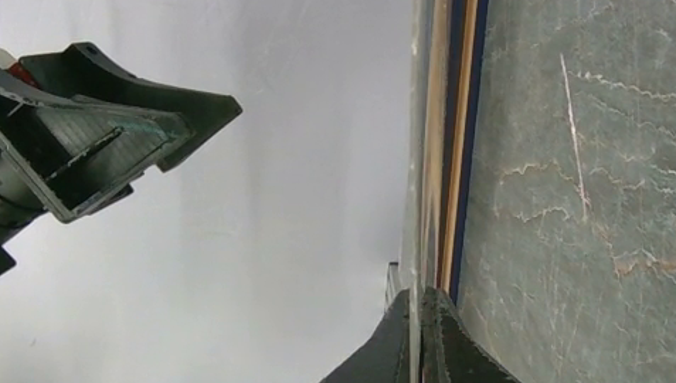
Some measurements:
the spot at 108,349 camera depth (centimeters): 81.0
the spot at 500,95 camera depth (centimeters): 31.0
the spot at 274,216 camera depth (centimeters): 73.5
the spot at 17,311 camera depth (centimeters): 78.5
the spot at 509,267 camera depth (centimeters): 28.2
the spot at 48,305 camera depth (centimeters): 78.2
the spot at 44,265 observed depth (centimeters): 75.9
